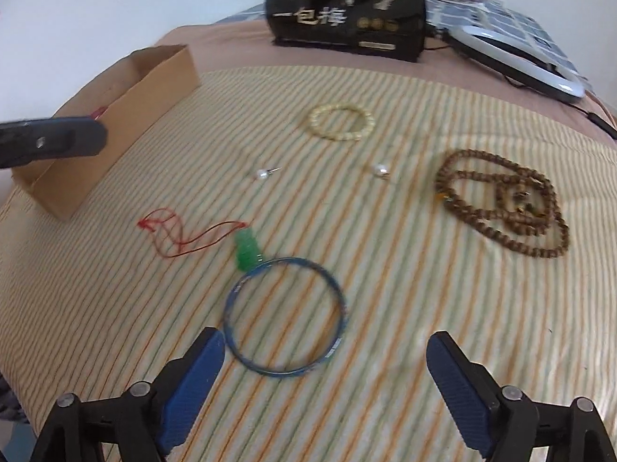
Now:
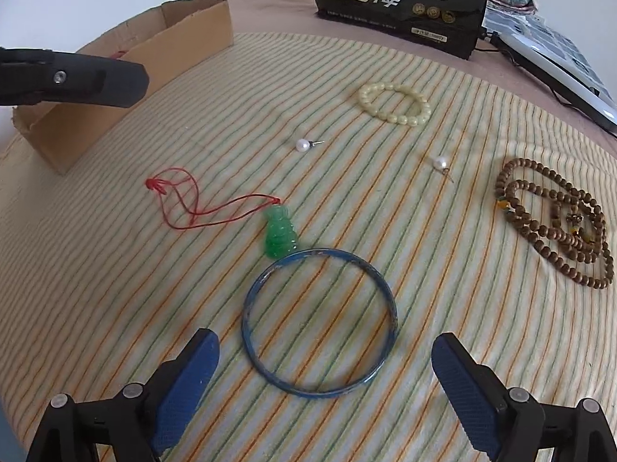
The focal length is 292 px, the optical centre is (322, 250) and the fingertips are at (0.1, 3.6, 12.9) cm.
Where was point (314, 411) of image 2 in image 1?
[285, 387]
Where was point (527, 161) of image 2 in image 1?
[470, 151]
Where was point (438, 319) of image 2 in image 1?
[384, 304]
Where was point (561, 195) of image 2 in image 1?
[505, 177]
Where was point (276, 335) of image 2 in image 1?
[250, 330]
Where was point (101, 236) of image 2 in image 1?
[108, 271]
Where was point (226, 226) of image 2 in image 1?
[206, 250]
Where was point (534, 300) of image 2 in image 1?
[479, 277]
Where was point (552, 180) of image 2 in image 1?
[498, 164]
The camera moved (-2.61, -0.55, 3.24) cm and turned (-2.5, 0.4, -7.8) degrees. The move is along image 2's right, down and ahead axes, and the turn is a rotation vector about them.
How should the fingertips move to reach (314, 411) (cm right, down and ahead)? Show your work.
Same point in image 1: (285, 387)
Lens distortion: too large to triangulate
Depth ≈ 10.9 cm
Right of the camera ≈ -0.4 cm
Down from the camera ≈ 6.7 cm
Offset = (right, down, depth) - fingertips = (-0.4, 6.7, 10.9) - (0.1, 3.6, 12.9) = (-0.5, 3.1, -2.0) cm
If I closed now, would that point be between the fingertips? no
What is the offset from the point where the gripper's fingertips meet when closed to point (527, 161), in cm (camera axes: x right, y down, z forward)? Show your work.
Same point in image 1: (470, 151)
Lens distortion: too large to triangulate
Depth ≈ 17.3 cm
Right of the camera ≈ 15.6 cm
Down from the camera ≈ -6.8 cm
Offset = (right, down, depth) - fingertips = (15.6, -6.8, 17.3) - (0.1, 3.6, 12.9) = (15.5, -10.4, 4.4) cm
If I closed now, would that point be between the fingertips? no
